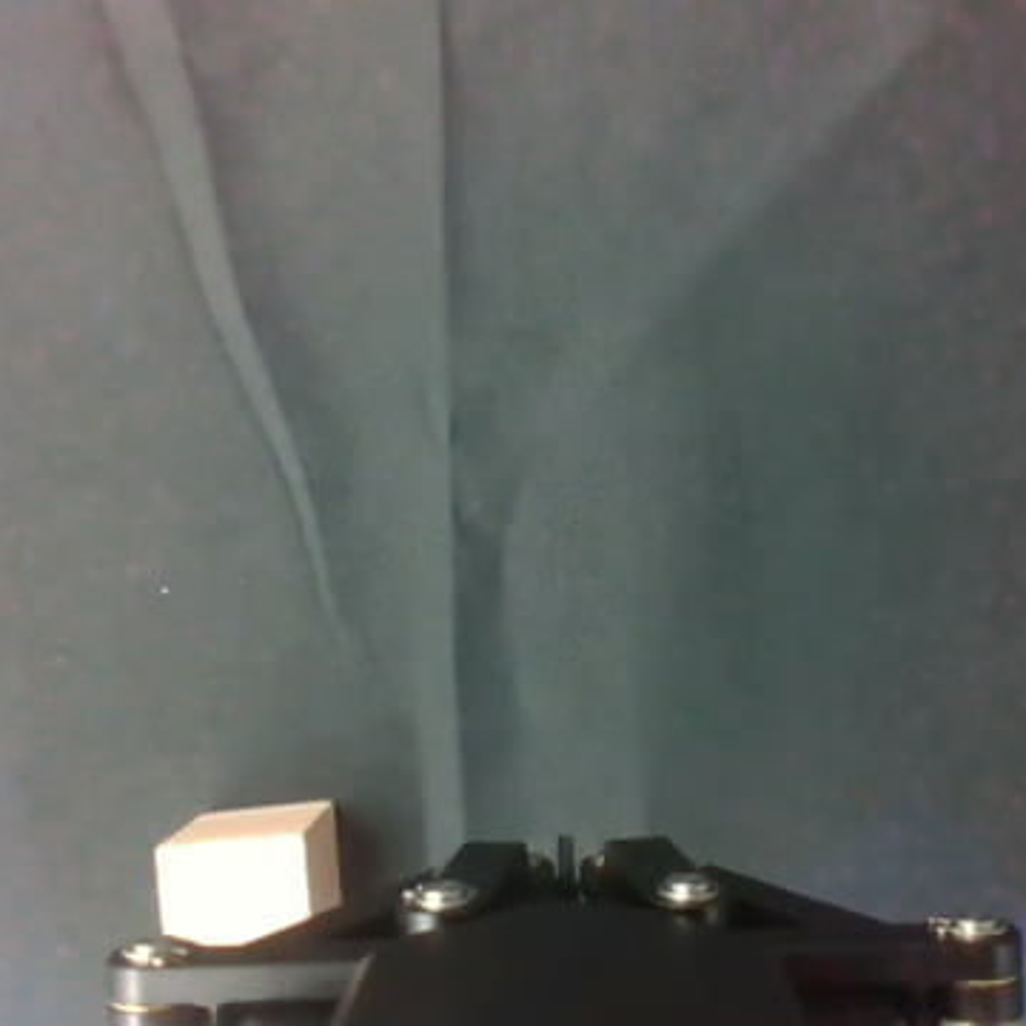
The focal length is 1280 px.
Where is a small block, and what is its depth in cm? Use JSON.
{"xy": [249, 864], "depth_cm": 25.8}
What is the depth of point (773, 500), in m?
0.284
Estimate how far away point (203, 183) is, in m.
0.286
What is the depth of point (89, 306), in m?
0.286
